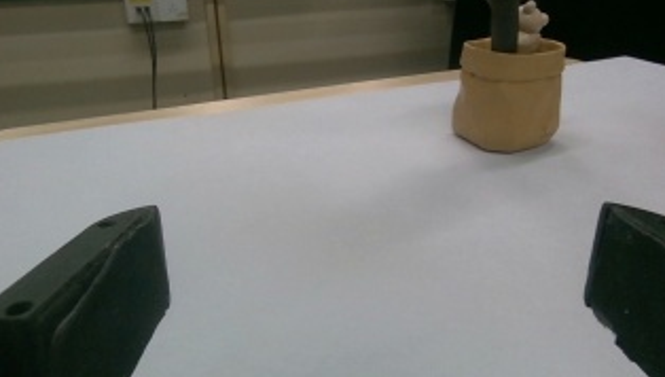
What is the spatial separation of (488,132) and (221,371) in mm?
266

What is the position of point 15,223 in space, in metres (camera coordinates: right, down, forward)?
(-0.190, 0.021, 0.272)

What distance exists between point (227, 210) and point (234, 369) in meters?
0.12

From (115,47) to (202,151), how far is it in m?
1.13

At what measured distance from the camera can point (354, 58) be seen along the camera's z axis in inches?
66.83

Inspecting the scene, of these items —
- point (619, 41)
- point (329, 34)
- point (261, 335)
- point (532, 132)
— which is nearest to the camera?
point (261, 335)

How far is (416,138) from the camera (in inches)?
15.34

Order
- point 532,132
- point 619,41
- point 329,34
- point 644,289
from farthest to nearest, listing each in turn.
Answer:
point 329,34 → point 619,41 → point 532,132 → point 644,289

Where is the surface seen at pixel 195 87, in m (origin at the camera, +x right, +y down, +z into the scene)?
(-0.438, -0.322, 1.476)

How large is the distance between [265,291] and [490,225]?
140 mm

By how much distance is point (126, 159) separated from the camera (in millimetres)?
348

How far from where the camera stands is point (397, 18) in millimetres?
1692

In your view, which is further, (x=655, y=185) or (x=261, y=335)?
(x=655, y=185)

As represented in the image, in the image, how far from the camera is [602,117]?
43.7cm

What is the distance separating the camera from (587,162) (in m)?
0.35

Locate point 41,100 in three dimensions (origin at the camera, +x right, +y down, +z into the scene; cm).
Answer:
(-81.1, -24.5, 127.2)

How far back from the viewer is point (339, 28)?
5.313ft

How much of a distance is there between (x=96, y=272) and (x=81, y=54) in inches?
55.92

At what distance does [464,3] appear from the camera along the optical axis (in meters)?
1.40

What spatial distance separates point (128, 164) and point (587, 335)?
1.020 ft

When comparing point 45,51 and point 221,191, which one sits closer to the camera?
point 221,191

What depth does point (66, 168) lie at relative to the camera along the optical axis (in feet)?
1.09

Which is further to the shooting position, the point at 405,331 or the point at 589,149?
the point at 589,149
